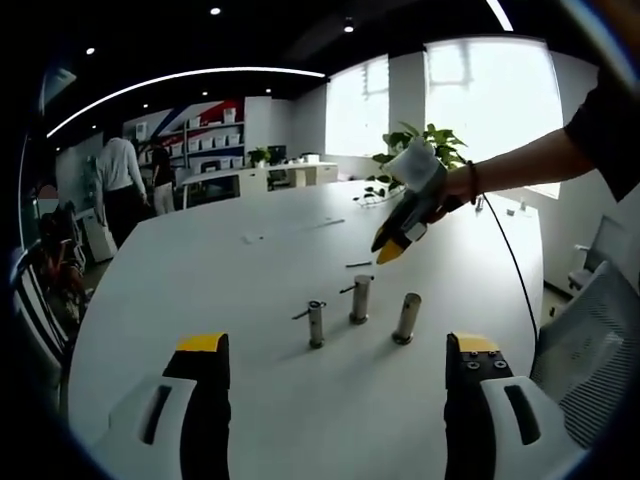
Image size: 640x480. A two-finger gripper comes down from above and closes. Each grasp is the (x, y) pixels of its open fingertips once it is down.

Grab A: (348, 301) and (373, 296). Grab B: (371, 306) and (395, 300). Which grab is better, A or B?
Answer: A

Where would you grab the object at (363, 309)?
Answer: [[334, 301], [384, 295]]

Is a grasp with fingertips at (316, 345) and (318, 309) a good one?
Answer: Yes

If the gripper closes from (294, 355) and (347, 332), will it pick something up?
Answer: No

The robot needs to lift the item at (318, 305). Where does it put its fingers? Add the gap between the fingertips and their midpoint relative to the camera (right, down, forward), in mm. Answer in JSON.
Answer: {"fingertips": [[304, 342], [323, 314]], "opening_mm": 45, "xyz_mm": [-19, 89, 212]}

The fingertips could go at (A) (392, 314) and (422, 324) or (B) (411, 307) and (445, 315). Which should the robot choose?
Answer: A

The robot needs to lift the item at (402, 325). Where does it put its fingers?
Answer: [[394, 314], [421, 322]]

